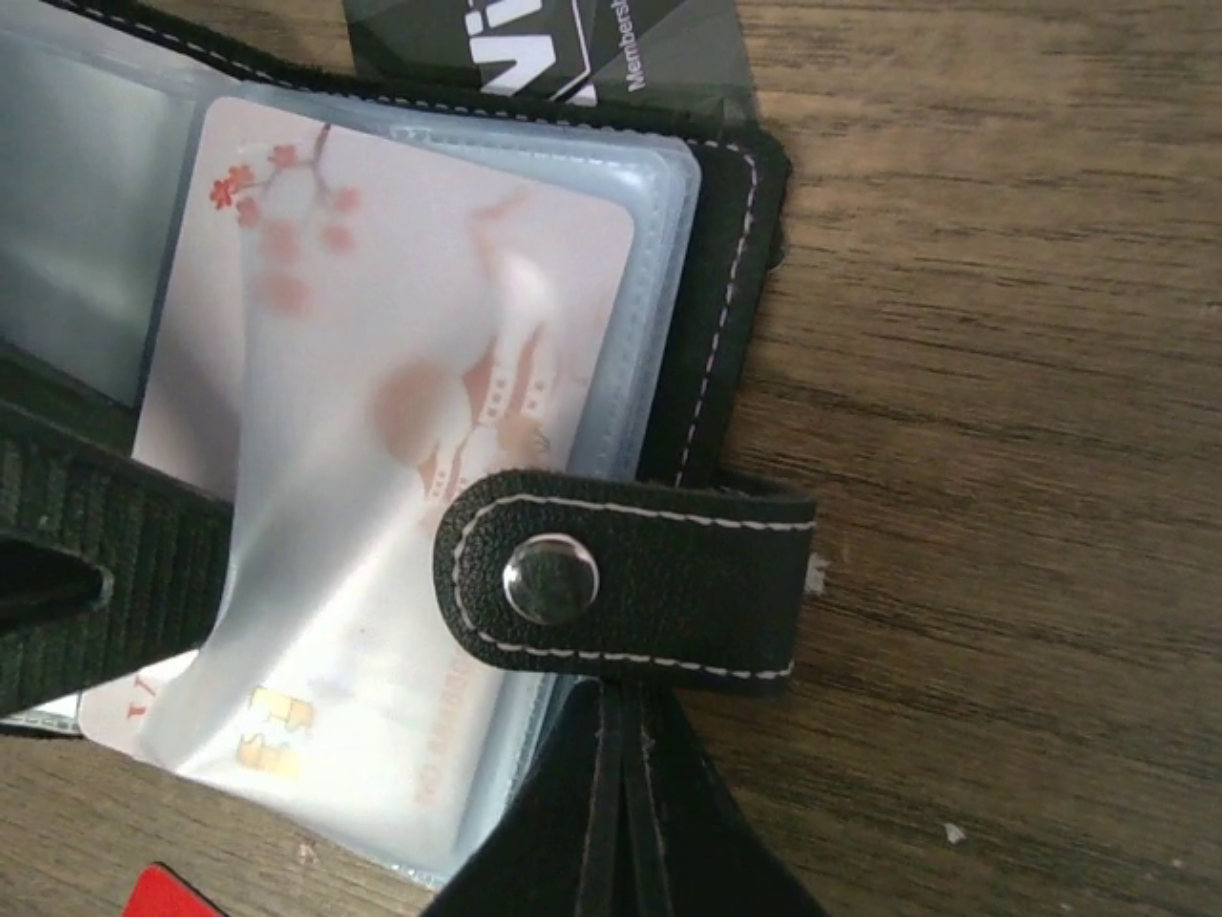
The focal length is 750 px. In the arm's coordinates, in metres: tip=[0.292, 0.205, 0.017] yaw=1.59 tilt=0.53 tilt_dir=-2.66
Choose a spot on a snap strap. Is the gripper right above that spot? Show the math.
Snap strap: pixel (629, 572)
Where the gripper would land: (627, 717)
Gap right in the picture ≈ 0.005 m
Gap up in the picture ≈ 0.022 m
Picture right, in the arm's axes = (cos(yaw), sin(yaw)) = (cos(1.59), sin(1.59)) = (-0.019, 1.000)
Picture up, in the arm's axes = (-sin(yaw), cos(yaw)) = (-1.000, -0.019)
Move = gap right × picture right + gap up × picture up = 0.005 × (-0.019, 1.000) + 0.022 × (-1.000, -0.019) = (-0.022, 0.005) m
Goal = tip + move = (0.292, 0.205) + (-0.022, 0.005) = (0.270, 0.210) m
Length of the move = √((-0.022)² + 0.005²) = 0.023 m
Lined up (within 0.02 m)? 0.023 ≥ 0.02, so no
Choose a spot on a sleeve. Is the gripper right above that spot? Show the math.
Sleeve: pixel (380, 344)
Where the gripper would land: (627, 717)
Gap right in the picture ≈ -0.028 m
Gap up in the picture ≈ 0.049 m
Picture right, in the arm's axes = (cos(yaw), sin(yaw)) = (cos(1.59), sin(1.59)) = (-0.019, 1.000)
Picture up, in the arm's axes = (-sin(yaw), cos(yaw)) = (-1.000, -0.019)
Move = gap right × picture right + gap up × picture up = -0.028 × (-0.019, 1.000) + 0.049 × (-1.000, -0.019) = (-0.048, -0.029) m
Goal = tip + move = (0.292, 0.205) + (-0.048, -0.029) = (0.244, 0.176) m
Length of the move = √((-0.048)² + (-0.029)²) = 0.056 m
Lined up (within 0.02 m)? 0.056 ≥ 0.02, so no
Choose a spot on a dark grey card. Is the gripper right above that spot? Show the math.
Dark grey card: pixel (556, 46)
Where the gripper would land: (627, 717)
Gap right in the picture ≈ -0.009 m
Gap up in the picture ≈ 0.090 m
Picture right, in the arm's axes = (cos(yaw), sin(yaw)) = (cos(1.59), sin(1.59)) = (-0.019, 1.000)
Picture up, in the arm's axes = (-sin(yaw), cos(yaw)) = (-1.000, -0.019)
Move = gap right × picture right + gap up × picture up = -0.009 × (-0.019, 1.000) + 0.090 × (-1.000, -0.019) = (-0.090, -0.011) m
Goal = tip + move = (0.292, 0.205) + (-0.090, -0.011) = (0.202, 0.194) m
Length of the move = √((-0.090)² + (-0.011)²) = 0.091 m
Lined up (within 0.02 m)? 0.091 ≥ 0.02, so no
